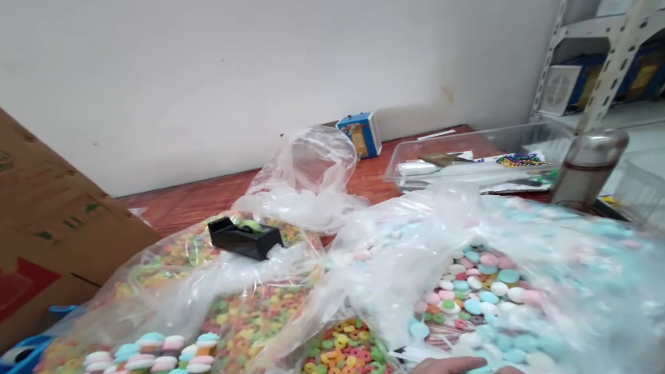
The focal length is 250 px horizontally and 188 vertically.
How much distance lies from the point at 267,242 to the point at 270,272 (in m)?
0.072

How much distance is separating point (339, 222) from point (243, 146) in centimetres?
99.5

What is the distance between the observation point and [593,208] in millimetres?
480

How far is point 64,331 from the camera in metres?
0.403

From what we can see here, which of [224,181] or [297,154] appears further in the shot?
[224,181]

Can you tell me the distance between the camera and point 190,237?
20.90 inches

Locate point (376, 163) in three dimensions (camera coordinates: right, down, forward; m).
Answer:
(0.157, -0.105, 0.936)

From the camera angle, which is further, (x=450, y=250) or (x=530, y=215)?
(x=530, y=215)

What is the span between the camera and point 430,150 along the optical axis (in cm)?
80.2

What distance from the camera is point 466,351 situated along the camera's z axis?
281mm

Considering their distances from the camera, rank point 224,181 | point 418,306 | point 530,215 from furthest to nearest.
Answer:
point 224,181 > point 530,215 > point 418,306

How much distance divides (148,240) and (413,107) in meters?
1.107

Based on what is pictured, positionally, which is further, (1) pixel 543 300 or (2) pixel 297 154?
(2) pixel 297 154

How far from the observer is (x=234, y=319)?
1.119 ft

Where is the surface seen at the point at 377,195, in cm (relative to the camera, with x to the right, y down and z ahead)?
(13.2, 3.5, 74.0)

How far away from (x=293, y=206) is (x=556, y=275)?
1.377 feet

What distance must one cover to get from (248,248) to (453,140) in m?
0.703

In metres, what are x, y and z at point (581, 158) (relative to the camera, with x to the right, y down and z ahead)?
(0.395, -0.057, 0.413)

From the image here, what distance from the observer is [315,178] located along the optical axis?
2.338 ft

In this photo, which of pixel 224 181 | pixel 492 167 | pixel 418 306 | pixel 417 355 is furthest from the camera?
pixel 224 181

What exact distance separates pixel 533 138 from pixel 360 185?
1.562 ft

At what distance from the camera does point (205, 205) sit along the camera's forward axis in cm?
97.9

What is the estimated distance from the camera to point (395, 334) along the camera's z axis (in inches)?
11.73
